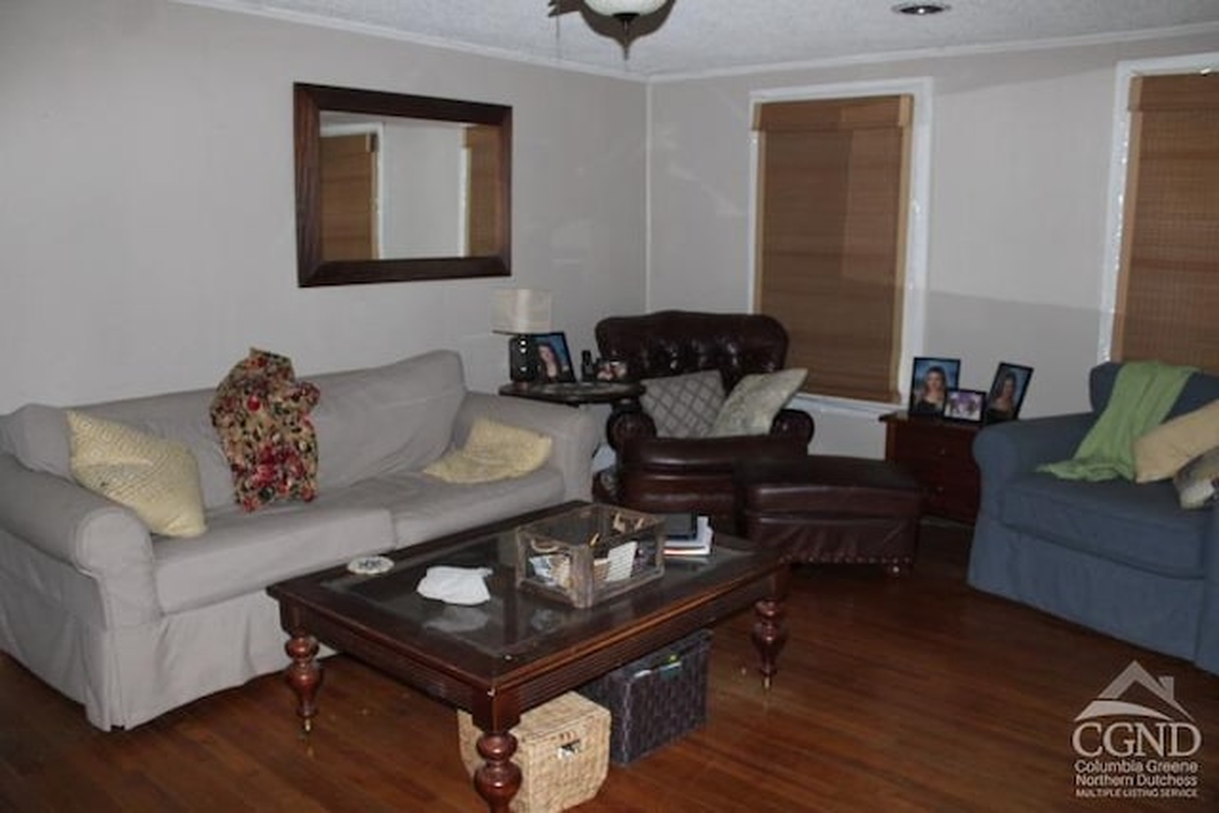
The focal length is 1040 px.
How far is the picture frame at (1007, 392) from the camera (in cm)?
502.7
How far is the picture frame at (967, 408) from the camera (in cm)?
515.6
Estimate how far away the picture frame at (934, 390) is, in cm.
527.0
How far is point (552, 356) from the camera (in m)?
5.59
